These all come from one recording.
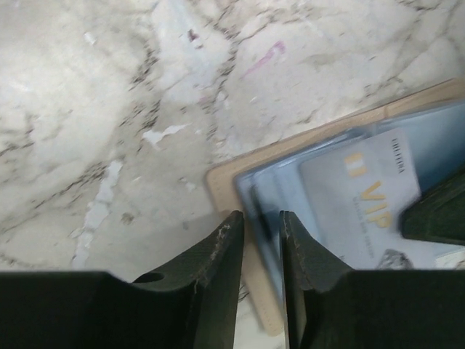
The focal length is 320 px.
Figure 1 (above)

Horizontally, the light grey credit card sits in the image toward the right.
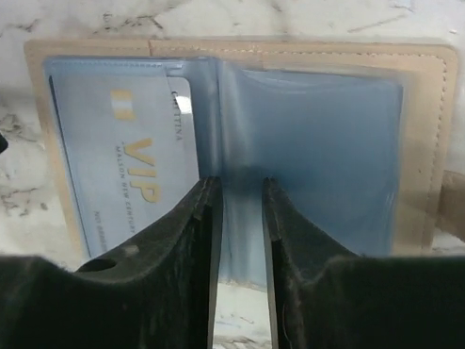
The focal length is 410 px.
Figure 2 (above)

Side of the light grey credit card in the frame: left.
